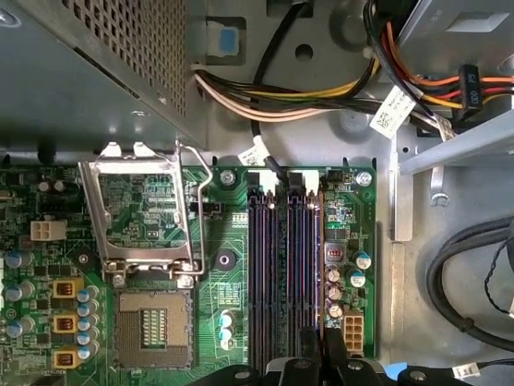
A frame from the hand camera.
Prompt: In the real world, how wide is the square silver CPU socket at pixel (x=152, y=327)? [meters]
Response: 0.040 m.

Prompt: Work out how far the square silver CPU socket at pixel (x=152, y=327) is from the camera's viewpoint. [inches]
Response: 7.6 in.

